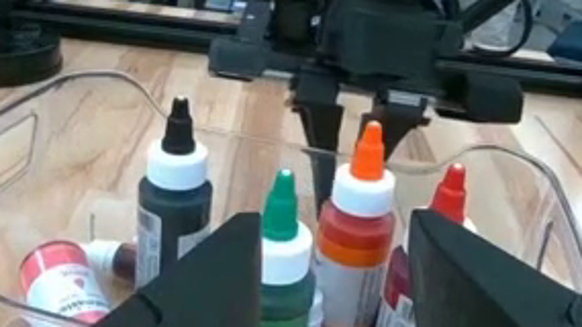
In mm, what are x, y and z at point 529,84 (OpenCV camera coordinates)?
(286, -95, 791)

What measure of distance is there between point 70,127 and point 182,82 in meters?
0.152

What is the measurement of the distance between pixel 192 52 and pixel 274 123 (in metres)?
0.203

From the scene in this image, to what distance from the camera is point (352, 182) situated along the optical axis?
0.991 feet

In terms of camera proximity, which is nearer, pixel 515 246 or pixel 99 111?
pixel 515 246

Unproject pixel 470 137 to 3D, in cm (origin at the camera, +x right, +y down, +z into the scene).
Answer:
(17.2, -2.5, 63.7)

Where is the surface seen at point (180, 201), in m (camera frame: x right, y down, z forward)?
(-0.050, 0.017, 0.302)

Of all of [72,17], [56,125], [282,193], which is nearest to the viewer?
[282,193]

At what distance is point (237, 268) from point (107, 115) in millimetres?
516

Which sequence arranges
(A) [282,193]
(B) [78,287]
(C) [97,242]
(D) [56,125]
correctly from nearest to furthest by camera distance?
(A) [282,193] < (B) [78,287] < (C) [97,242] < (D) [56,125]

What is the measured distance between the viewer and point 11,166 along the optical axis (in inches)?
18.64

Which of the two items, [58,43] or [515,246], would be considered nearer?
[515,246]

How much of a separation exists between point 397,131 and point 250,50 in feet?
0.324

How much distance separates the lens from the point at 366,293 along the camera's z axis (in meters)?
0.322

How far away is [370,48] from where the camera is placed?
32.8 centimetres

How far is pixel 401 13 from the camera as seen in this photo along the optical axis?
12.99 inches

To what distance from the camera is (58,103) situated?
1.916 ft

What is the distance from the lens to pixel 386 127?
38.9 centimetres

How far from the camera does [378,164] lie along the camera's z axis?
11.89 inches

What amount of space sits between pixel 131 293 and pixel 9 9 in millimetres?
420

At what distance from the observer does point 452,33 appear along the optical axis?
12.94 inches

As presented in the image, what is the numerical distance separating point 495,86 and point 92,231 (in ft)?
0.847
